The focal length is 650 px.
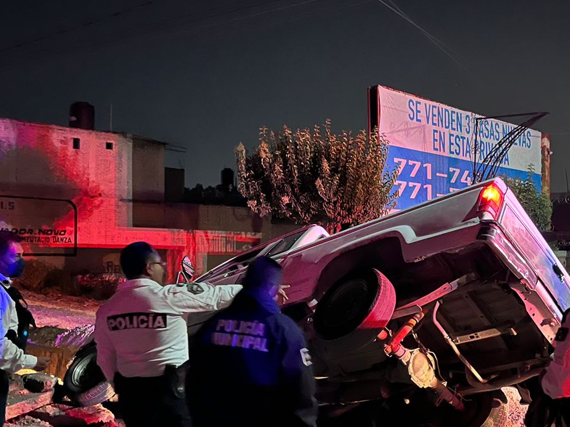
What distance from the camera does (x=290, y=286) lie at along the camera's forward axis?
5284mm

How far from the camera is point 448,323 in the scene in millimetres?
5075

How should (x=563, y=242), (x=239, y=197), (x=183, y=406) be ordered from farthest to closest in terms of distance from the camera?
(x=239, y=197) → (x=563, y=242) → (x=183, y=406)

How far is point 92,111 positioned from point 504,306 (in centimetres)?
2981

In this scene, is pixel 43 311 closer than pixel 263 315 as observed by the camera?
No

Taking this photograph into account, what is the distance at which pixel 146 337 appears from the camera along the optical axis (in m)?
3.63

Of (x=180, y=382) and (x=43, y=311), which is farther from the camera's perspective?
(x=43, y=311)

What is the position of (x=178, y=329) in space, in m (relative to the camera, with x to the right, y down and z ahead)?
(-0.61, 0.67, 3.75)

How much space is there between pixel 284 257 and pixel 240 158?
18413 millimetres

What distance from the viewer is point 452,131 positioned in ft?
79.6

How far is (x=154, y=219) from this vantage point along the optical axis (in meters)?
30.0

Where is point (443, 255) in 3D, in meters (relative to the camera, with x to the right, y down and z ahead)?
(1.17, 0.31, 4.68)

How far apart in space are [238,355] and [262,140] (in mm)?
20616

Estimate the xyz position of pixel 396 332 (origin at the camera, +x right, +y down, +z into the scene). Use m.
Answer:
(0.82, 0.88, 4.66)

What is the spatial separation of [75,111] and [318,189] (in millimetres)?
15424

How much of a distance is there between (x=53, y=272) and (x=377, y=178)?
543 inches

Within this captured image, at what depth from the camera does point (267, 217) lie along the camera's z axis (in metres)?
30.4

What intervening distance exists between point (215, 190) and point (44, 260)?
13943 mm

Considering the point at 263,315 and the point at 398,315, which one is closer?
the point at 263,315

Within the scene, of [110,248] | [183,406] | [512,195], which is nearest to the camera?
[183,406]

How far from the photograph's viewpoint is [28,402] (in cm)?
654

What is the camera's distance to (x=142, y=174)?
30389 mm

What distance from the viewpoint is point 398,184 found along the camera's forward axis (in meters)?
22.3
